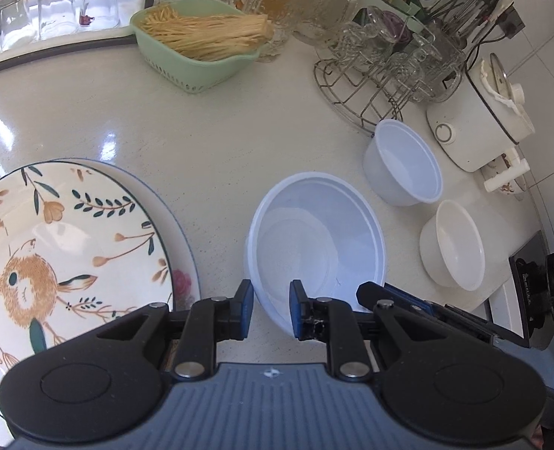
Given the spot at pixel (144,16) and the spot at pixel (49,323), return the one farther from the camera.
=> The more distant is the spot at pixel (144,16).
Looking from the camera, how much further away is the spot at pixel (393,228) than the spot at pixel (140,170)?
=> Roughly 3.6 in.
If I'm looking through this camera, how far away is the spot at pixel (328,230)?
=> 9.1 in or so.
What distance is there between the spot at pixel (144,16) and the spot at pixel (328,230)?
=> The distance is about 11.8 in.
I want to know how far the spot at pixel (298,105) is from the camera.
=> Maybe 13.0 in.
